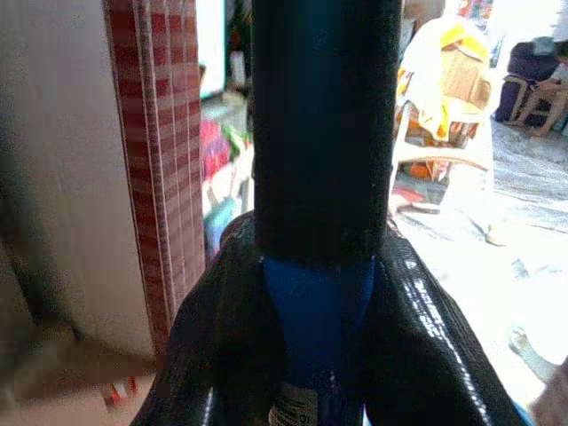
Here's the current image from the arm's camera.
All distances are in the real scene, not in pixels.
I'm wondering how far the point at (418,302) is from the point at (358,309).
1 centimeter

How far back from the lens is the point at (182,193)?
76 centimeters

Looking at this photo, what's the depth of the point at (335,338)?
6 centimeters

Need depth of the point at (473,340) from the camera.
6 centimeters

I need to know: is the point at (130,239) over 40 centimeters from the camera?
Yes

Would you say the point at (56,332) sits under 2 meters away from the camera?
Yes

